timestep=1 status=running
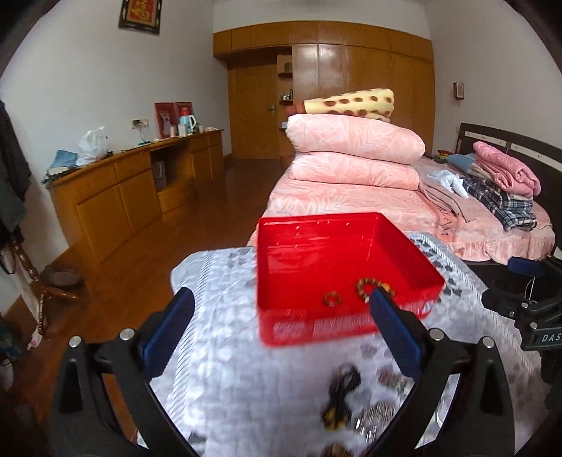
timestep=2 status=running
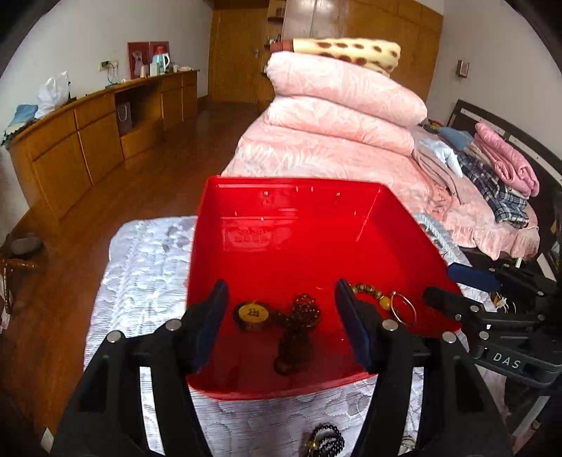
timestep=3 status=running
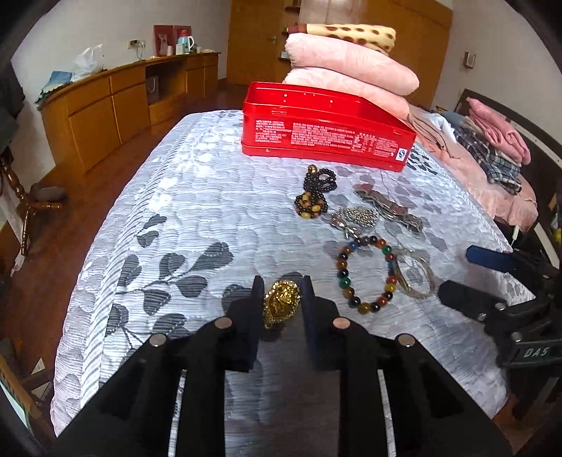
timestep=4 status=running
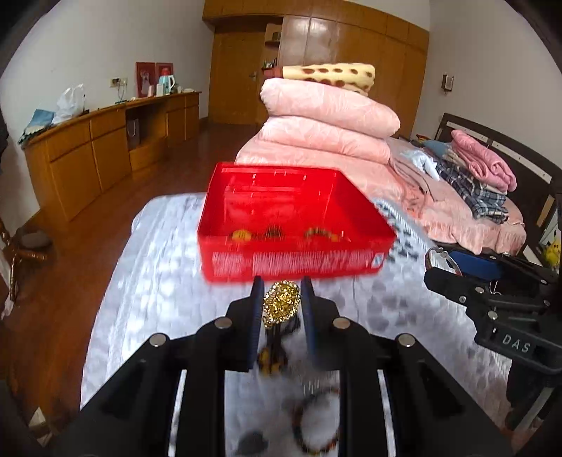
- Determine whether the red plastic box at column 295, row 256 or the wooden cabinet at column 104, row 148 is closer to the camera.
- the red plastic box
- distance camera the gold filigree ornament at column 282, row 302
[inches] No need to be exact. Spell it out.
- five inches
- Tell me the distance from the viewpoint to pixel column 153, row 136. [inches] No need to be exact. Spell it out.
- sixty-nine inches
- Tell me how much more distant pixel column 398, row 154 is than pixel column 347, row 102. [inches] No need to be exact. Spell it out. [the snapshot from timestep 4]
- eight inches
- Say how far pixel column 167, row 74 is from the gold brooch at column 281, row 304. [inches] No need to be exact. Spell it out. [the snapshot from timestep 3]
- ninety-eight inches
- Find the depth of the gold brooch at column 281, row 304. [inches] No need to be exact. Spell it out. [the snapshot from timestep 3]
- four inches
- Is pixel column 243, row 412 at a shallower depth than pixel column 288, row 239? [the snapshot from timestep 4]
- yes
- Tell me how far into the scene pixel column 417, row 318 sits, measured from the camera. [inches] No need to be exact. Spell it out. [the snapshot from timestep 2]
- eight inches
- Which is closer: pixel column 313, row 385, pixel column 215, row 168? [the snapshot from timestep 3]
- pixel column 313, row 385
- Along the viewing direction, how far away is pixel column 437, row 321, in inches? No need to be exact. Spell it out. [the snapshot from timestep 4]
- nine inches
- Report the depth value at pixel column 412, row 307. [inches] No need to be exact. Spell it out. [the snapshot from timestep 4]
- ten inches
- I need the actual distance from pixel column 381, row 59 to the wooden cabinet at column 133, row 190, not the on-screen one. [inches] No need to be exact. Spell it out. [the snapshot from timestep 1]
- one hundred forty-four inches
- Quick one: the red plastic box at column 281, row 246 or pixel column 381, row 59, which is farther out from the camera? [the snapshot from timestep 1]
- pixel column 381, row 59
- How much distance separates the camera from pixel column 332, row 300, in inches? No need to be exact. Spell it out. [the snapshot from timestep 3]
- five inches
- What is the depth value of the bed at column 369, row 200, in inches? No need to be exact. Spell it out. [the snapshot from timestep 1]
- thirty-two inches
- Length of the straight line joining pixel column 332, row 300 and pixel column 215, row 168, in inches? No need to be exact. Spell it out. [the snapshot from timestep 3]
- seven inches
